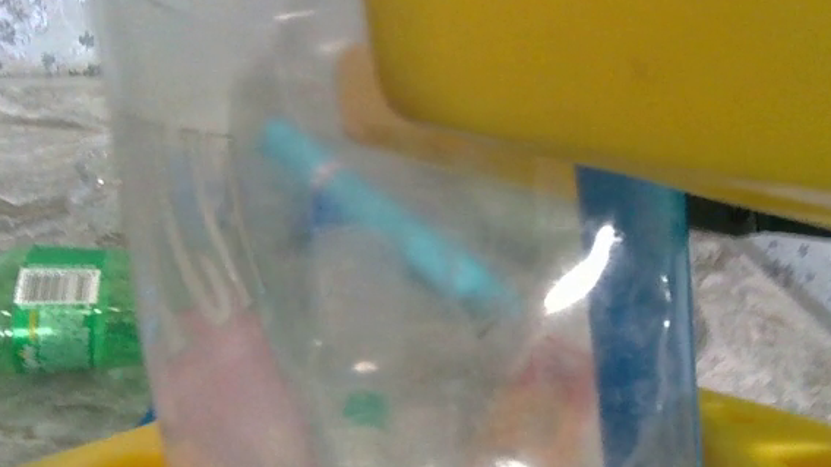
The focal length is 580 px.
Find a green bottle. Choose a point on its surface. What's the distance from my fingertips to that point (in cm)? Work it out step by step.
Where the fingertips would meet: pixel (477, 420), depth ≈ 9.3 cm
Green bottle: pixel (63, 299), depth ≈ 26.0 cm
Forward = object depth − fingertip depth = 26.0 − 9.3 = 16.7 cm
Right of the fingertips ≈ -18.7 cm
Down from the fingertips ≈ 0.8 cm
Straight-line distance = √(forward² + right² + down²) = √(16.7² + (-18.7)² + 0.8²) = 25.1 cm
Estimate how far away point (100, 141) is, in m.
0.415
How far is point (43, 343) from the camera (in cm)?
25.7
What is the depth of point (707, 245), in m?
0.626
